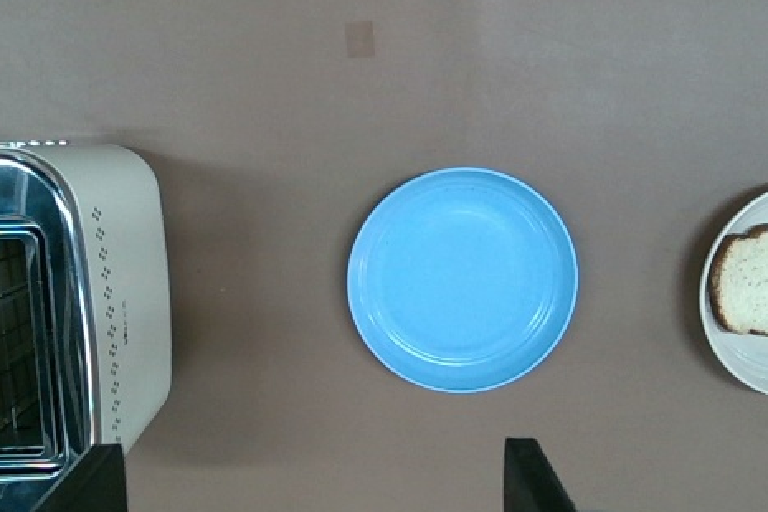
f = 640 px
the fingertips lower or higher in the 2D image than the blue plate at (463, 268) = lower
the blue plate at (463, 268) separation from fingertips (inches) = 16.2
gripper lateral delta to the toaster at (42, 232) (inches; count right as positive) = -7.2
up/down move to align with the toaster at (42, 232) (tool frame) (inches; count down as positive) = -1.3
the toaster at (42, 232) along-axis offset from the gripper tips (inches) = 8.8
